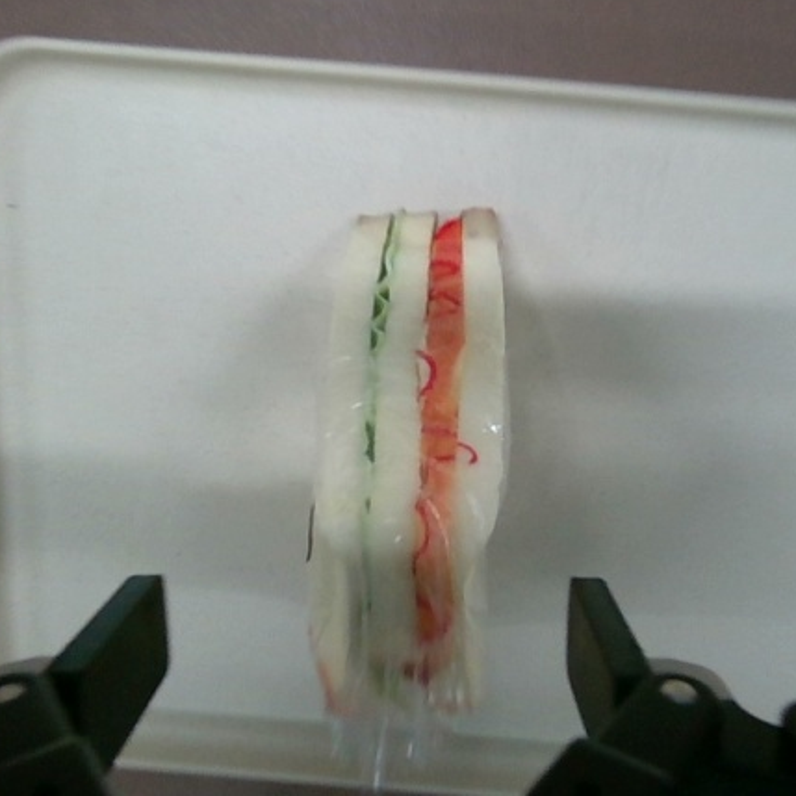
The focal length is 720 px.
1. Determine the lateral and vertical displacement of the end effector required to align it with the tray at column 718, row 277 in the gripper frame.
Right: 11.1 centimetres, then up: 6.6 centimetres.
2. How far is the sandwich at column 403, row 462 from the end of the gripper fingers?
3.1 centimetres.
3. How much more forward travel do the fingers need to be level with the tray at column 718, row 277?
9.0 centimetres.
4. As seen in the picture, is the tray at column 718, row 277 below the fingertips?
No.
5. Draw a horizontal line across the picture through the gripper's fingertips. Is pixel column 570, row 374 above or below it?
Above.
